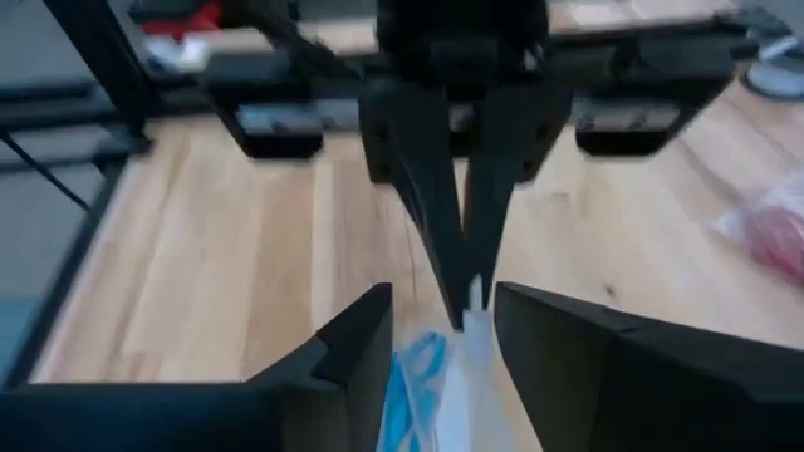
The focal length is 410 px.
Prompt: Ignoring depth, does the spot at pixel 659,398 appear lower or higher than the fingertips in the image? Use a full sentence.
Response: In the image, the spot at pixel 659,398 appears lower than the fingertips.

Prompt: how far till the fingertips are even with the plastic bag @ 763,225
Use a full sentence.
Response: The approach-axis offset between the TCP and the plastic bag @ 763,225 is 206 mm.

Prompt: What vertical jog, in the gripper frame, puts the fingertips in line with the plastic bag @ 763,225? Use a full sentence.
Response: For the arm to point straight at the plastic bag @ 763,225, its up/down shift in gripper coordinates is 54 mm down.

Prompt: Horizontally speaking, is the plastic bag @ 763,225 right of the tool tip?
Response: Yes.

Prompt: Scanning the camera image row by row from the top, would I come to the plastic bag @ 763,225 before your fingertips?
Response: Yes.

